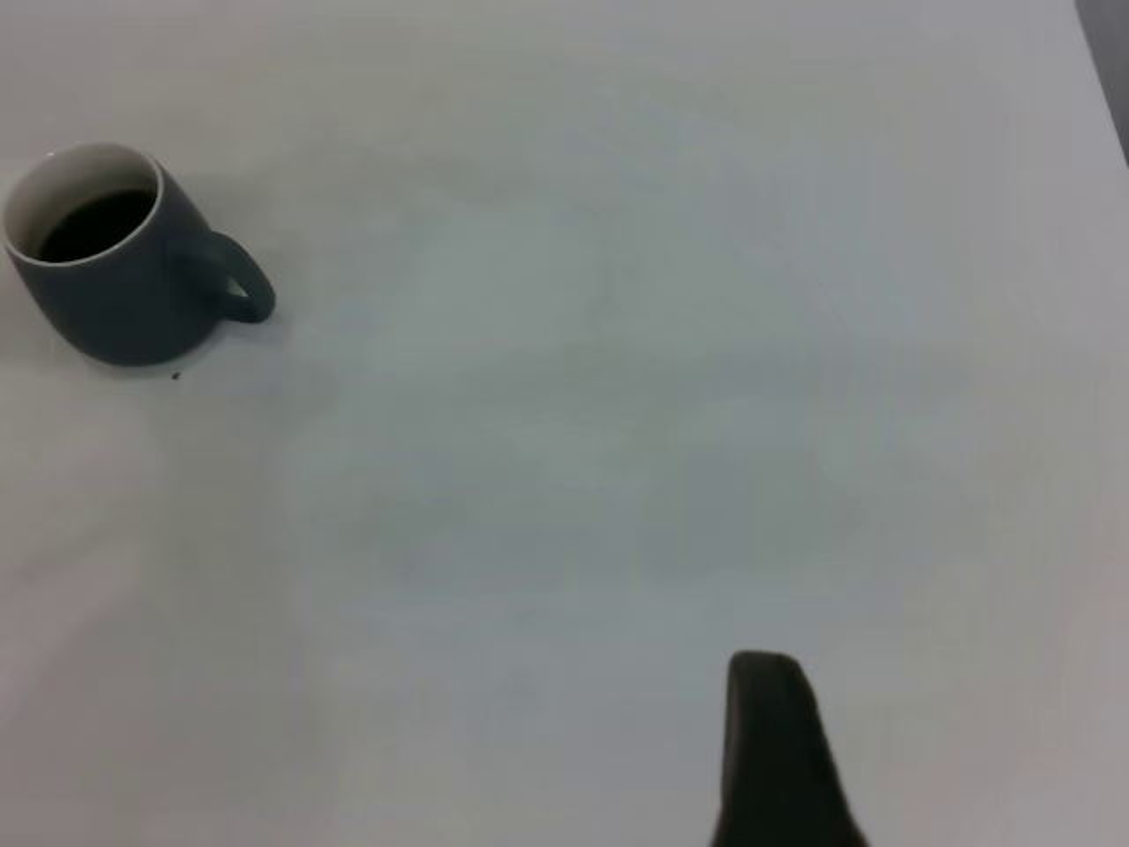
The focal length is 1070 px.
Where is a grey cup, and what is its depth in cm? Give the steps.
Pixel: (122, 265)
Opposite edges: (59, 333), (192, 201)
Apparent size = √((192 − 59)² + (333 − 201)²) = 187 px
Physical size ≈ 9.2 cm
Depth = focal length × physical size ÷ apparent size = 1070 × 9.2 ÷ 187 = 52.6 cm
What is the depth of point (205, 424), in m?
0.543
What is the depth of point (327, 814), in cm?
44.9
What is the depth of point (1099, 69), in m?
0.711
